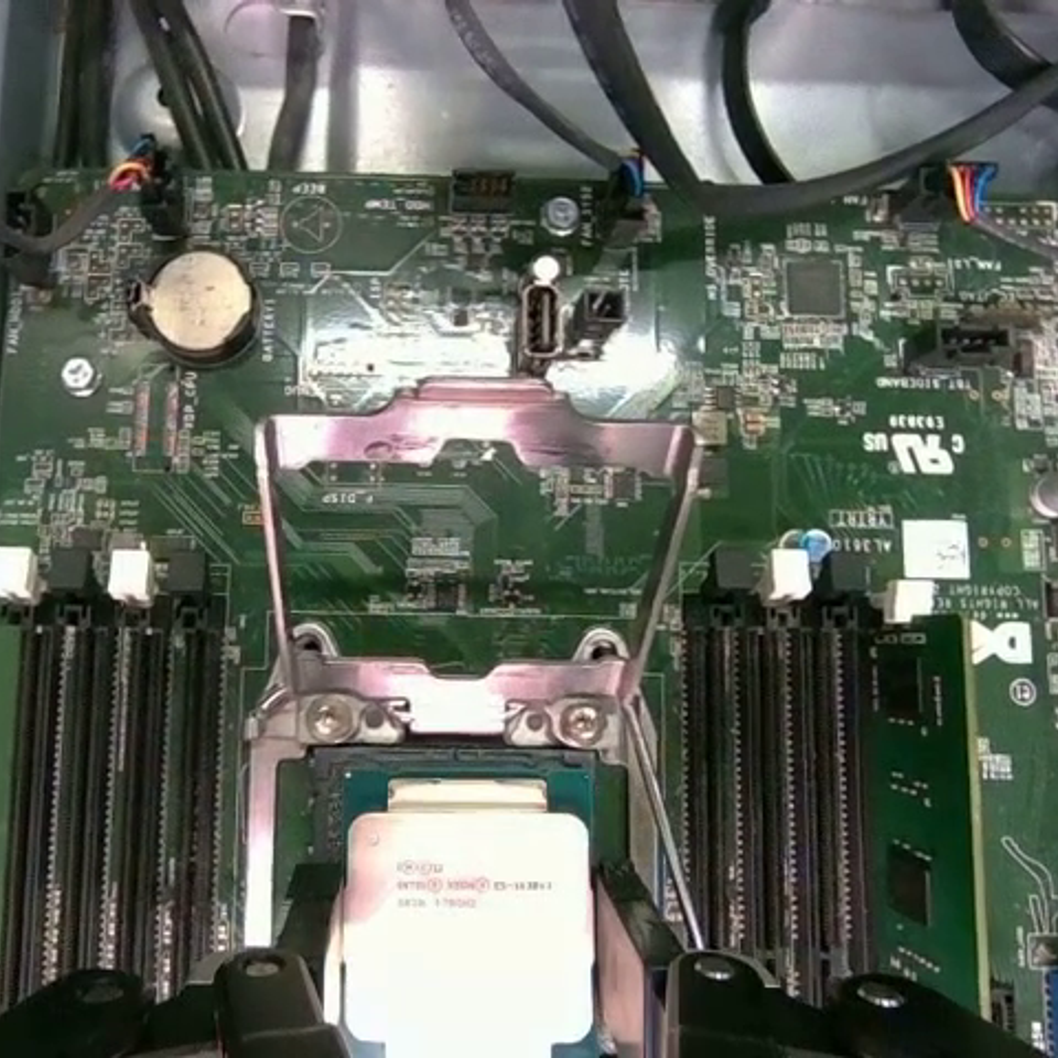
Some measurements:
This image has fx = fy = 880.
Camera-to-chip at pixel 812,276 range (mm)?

177 mm

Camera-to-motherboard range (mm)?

155 mm

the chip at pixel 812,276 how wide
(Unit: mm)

12 mm

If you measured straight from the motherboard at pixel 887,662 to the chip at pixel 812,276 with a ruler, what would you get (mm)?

79 mm

